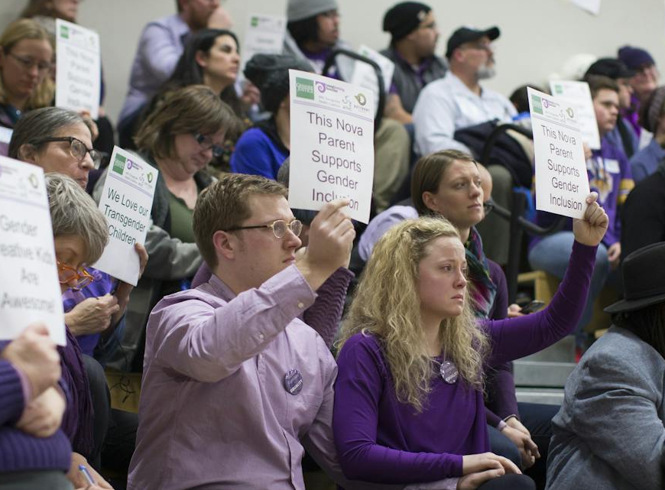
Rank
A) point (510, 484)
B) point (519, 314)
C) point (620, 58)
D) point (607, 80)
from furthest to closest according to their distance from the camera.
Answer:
point (620, 58)
point (607, 80)
point (519, 314)
point (510, 484)

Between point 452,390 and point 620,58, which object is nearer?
point 452,390

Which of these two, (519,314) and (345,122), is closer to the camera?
(345,122)

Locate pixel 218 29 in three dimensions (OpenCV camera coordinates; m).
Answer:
(-0.55, -1.04, 5.63)

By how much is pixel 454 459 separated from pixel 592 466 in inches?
14.9

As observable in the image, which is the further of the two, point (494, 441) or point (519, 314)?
point (519, 314)

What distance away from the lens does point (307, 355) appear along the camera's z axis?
296 centimetres

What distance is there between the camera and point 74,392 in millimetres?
2519

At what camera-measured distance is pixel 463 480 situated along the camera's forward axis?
116 inches

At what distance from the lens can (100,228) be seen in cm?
283

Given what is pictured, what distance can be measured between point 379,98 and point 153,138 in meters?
1.60

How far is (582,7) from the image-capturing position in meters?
8.49

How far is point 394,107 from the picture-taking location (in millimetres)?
6306

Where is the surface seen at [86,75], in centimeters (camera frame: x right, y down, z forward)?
(-99, -68, 470)

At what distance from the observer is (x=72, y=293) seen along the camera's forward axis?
3.11m

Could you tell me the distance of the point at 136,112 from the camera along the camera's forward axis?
5.78 m

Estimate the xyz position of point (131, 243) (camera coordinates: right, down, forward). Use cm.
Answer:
(-58, 0, 336)

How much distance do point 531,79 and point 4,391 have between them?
22.5 feet

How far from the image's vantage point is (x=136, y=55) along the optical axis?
6.48m

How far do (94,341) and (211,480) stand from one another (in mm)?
944

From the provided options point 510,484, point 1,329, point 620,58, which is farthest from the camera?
point 620,58

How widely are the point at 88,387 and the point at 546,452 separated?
1869 millimetres

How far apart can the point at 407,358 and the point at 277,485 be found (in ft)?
1.86
